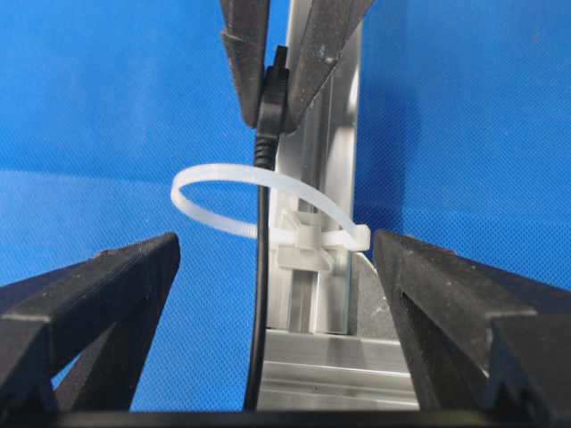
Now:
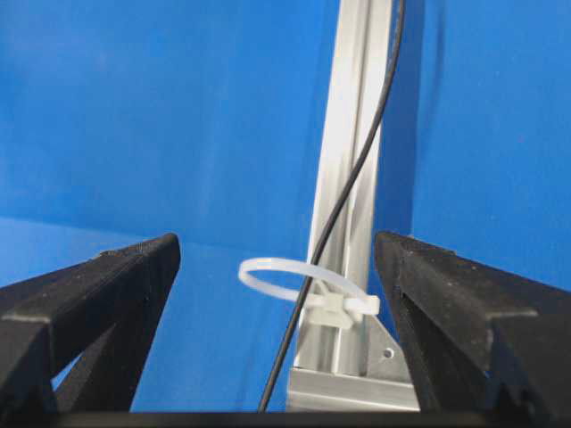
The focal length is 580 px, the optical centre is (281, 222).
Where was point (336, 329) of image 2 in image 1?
[313, 274]
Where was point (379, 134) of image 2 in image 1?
[359, 30]
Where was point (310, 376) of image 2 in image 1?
[284, 339]
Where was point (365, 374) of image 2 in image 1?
[354, 331]
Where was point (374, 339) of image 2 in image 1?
[364, 285]
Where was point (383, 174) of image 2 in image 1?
[365, 86]
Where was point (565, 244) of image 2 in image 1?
out of view
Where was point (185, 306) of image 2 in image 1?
hidden
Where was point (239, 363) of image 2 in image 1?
[188, 329]
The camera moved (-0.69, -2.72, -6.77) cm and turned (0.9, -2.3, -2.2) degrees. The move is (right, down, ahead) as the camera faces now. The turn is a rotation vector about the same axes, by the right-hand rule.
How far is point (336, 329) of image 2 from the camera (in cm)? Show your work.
Match in image 1: (313, 274)
Lens distortion: small
With the camera's turn undone = (313, 274) rotated by (-0.9, 2.3, 2.2) degrees = (334, 285)
Shift in y = 285 - 329 = -44 px
Pixels from centre = 285 - 222 = 63 px
Depth = (focal length * move down - pixels from centre * move ahead) / shift = (580 * (-2.72) - 63 * (-6.77)) / (-44) = (-1577.6 - (-426.51)) / (-44) = -1151.09 / (-44) = 26.2 cm
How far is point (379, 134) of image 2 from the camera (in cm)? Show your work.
Match in image 1: (359, 30)
Lens distortion: small
With the camera's turn undone = (359, 30) rotated by (-0.9, 2.3, 2.2) degrees = (390, 42)
Shift in y = 42 - 134 = -92 px
Pixels from centre = 42 - 222 = -180 px
Depth = (focal length * move down - pixels from centre * move ahead) / shift = (580 * (-2.72) - (-180) * (-6.77)) / (-92) = (-1577.6 - 1218.6) / (-92) = -2796.2 / (-92) = 30.4 cm
